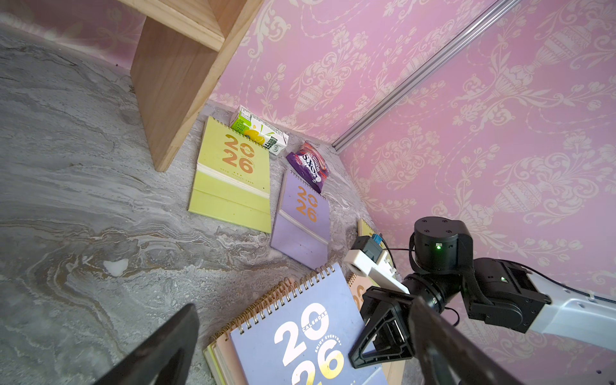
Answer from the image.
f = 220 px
Please tell me whether the spot at (163, 90) or the spot at (342, 64) is farther from the camera.
Answer: the spot at (342, 64)
If I drew a straight line from the spot at (87, 20) to the spot at (226, 225), how long would it be? Roughly is fine.
Answer: 36 centimetres
Need depth of the spot at (344, 65) from the camera. Roughly is fine.
Answer: 61 centimetres
Find the depth of the spot at (87, 20). Roughly is fine.
Answer: 33 centimetres
At what distance from the camera does the spot at (277, 267) appear? Roughly is fine.
Answer: 39 centimetres
Depth of the spot at (226, 225) from the viewer? Roughly is fine.
Answer: 36 centimetres
How far does the spot at (135, 117) lie from the point of view of this shot? Roughly is fine.
Answer: 34 centimetres
